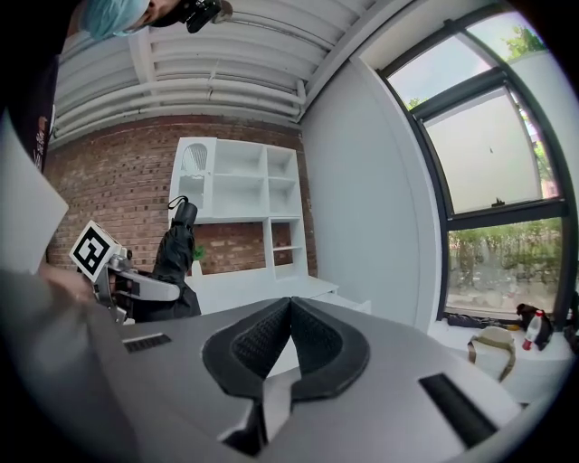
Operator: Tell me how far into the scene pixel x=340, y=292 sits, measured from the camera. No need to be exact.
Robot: around 4 ft
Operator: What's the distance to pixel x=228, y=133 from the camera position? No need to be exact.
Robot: around 4 ft
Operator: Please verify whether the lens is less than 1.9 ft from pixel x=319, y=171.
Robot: no
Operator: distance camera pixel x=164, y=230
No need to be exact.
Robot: around 3 ft
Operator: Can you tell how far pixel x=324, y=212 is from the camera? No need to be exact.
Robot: around 5 ft
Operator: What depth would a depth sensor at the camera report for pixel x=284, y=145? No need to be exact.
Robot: around 5 ft
